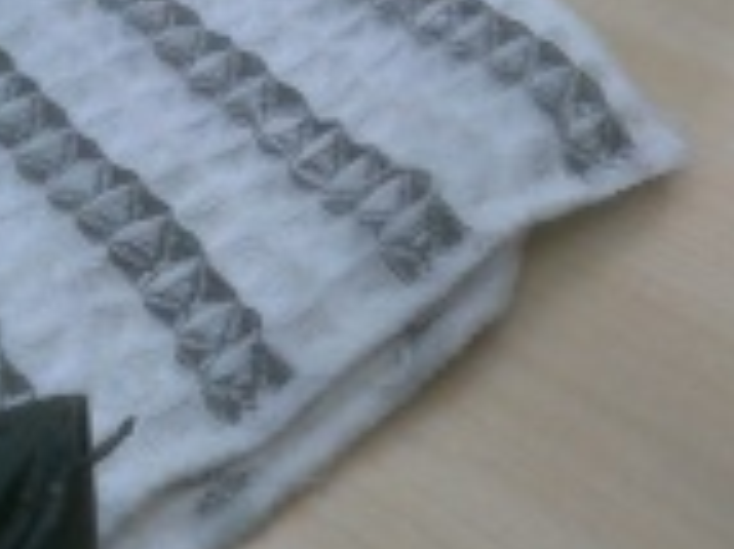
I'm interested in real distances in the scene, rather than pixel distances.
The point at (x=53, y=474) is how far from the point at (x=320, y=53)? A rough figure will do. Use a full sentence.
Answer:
Taking depth into account, the point at (x=320, y=53) and the point at (x=53, y=474) are 14 cm apart.
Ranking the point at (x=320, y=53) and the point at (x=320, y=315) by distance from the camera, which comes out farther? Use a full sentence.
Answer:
Checking the point at (x=320, y=53) against the point at (x=320, y=315), the farther from the camera turns out to be the point at (x=320, y=53).
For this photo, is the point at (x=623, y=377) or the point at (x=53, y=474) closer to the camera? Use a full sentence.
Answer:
Between the point at (x=623, y=377) and the point at (x=53, y=474), the one closer to the camera is the point at (x=53, y=474).
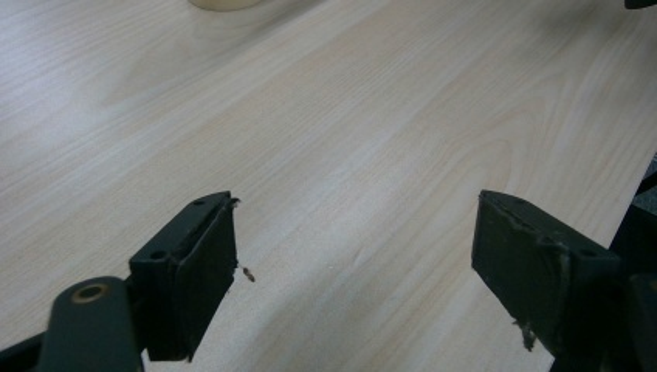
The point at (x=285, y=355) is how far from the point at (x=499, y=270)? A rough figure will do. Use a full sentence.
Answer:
Taking depth into account, the point at (x=499, y=270) and the point at (x=285, y=355) are 8 cm apart.
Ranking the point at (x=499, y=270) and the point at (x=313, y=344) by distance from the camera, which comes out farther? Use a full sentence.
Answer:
Checking the point at (x=499, y=270) against the point at (x=313, y=344), the farther from the camera turns out to be the point at (x=313, y=344).
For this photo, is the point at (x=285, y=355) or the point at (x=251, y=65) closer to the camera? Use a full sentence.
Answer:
Between the point at (x=285, y=355) and the point at (x=251, y=65), the one closer to the camera is the point at (x=285, y=355).
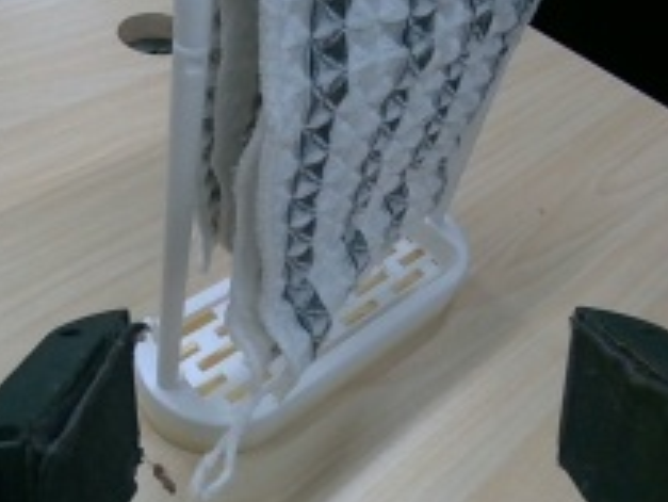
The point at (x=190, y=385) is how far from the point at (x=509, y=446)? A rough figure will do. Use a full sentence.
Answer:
Taking depth into account, the point at (x=509, y=446) and the point at (x=190, y=385) are 14 cm apart.
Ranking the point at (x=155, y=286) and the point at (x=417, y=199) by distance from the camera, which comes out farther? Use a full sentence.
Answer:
Checking the point at (x=155, y=286) against the point at (x=417, y=199), the farther from the camera turns out to be the point at (x=155, y=286).
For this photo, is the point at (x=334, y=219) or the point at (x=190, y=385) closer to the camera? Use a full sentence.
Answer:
Between the point at (x=334, y=219) and the point at (x=190, y=385), the one closer to the camera is the point at (x=334, y=219).
